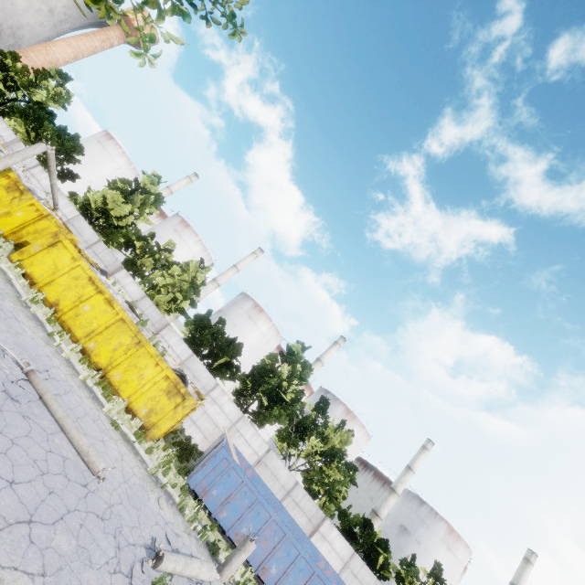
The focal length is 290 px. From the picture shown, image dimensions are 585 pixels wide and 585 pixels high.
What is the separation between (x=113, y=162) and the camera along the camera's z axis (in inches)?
2341

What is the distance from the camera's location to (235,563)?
10398 millimetres

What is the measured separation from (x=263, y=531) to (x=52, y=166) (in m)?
20.4

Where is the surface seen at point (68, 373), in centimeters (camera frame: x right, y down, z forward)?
(-866, 312, 1129)

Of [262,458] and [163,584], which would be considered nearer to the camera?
[163,584]

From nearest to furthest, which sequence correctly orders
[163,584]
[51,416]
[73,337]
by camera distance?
[163,584], [51,416], [73,337]

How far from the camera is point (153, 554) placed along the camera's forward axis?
7824mm

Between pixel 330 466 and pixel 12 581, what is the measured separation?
21.0 metres

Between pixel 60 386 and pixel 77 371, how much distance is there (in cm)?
225

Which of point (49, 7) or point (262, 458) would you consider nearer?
point (262, 458)

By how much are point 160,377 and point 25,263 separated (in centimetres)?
892

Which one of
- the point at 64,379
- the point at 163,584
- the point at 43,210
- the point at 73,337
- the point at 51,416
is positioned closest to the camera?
the point at 163,584

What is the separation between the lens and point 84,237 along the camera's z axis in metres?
22.7

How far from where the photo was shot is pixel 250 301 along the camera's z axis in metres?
55.0

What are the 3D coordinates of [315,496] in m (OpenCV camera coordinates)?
(2.15, 18.88, 27.03)

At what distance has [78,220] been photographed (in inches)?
907

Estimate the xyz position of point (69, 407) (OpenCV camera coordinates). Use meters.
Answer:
(-7.32, 3.76, 9.59)

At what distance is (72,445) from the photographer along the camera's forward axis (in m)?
8.27

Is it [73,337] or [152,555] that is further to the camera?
[73,337]

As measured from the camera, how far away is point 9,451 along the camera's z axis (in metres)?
6.24

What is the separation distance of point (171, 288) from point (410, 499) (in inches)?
2255

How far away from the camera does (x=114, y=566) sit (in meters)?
6.50

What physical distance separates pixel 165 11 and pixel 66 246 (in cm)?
1611
